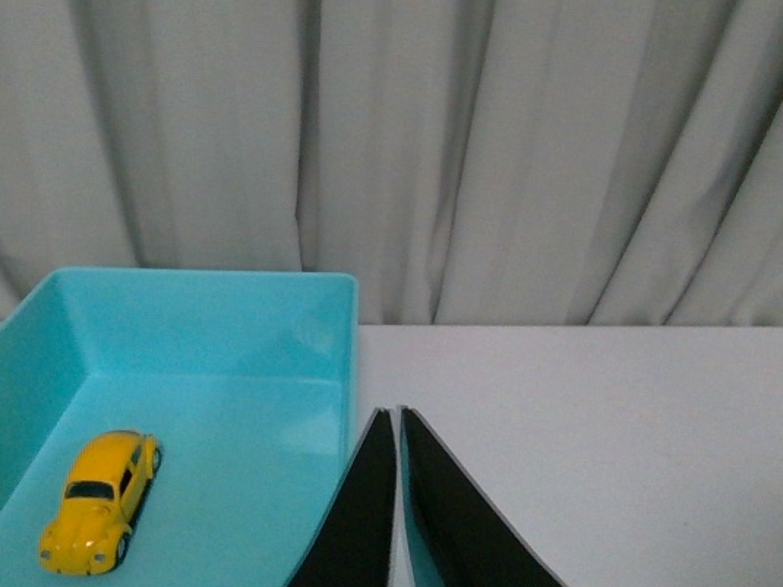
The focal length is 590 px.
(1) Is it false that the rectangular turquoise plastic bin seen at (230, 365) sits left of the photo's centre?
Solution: No
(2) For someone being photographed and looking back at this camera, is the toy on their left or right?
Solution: Right
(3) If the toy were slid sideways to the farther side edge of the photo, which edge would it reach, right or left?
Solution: Right
